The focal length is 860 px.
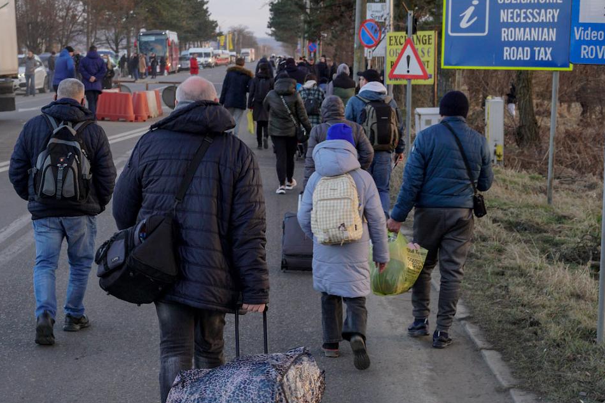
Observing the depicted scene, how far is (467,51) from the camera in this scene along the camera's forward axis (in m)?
8.87

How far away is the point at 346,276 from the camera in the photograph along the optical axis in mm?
5598

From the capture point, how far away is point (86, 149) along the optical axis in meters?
5.93

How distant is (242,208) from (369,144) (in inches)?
192

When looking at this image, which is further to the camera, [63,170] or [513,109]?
[513,109]

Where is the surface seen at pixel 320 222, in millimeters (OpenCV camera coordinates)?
(114, 136, 5511)

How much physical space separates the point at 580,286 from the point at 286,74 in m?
6.71

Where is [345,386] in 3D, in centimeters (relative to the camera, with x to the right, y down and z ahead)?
(26, 115, 532)

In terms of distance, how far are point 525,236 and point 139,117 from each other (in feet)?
55.6

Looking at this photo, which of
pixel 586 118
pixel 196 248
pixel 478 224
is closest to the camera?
pixel 196 248

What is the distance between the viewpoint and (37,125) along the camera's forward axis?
592cm

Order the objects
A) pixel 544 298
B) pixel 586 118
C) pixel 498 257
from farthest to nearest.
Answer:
pixel 586 118, pixel 498 257, pixel 544 298

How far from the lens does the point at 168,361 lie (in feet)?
13.3

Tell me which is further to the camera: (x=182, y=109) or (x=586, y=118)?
(x=586, y=118)

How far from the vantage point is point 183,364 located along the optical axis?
13.4 feet

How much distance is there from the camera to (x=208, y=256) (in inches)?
155

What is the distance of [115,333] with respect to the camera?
6.33 m

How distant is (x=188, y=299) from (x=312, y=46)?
49.7m

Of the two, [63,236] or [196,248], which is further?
[63,236]

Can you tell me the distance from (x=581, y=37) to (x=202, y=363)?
131 inches

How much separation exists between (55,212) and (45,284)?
0.51 m

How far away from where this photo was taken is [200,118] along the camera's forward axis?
393 cm

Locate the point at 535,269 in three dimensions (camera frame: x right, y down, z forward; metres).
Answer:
(2.14, 0.62, 7.87)
